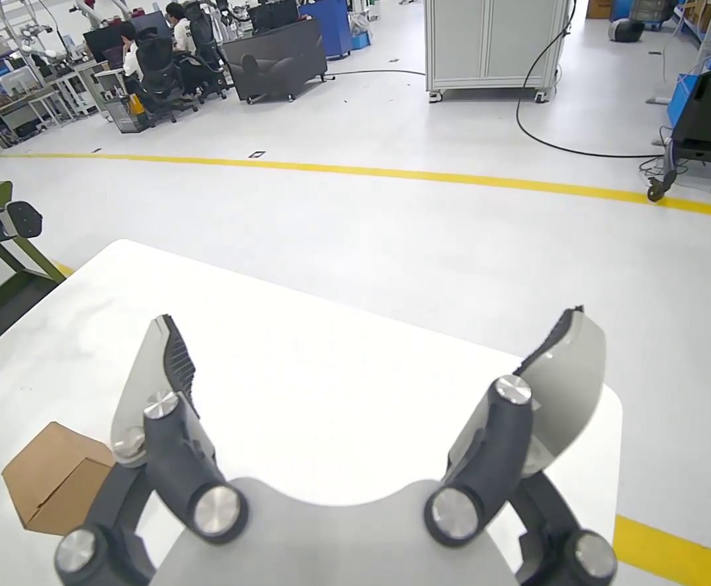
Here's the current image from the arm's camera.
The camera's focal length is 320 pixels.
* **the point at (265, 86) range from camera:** 243 centimetres
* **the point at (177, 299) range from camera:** 56 centimetres
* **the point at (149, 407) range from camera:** 8 centimetres
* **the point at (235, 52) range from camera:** 226 centimetres
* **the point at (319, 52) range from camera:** 257 centimetres
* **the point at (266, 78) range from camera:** 238 centimetres
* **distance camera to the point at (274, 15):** 227 centimetres
